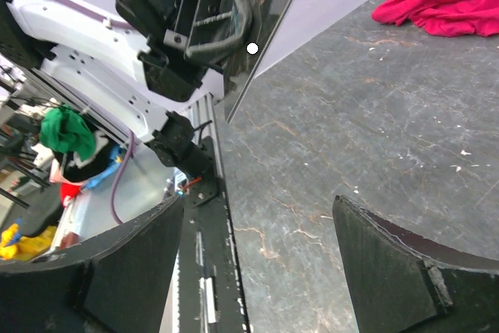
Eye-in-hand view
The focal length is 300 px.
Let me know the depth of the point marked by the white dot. The camera is 0.18 metres from the point marked by the white dot.
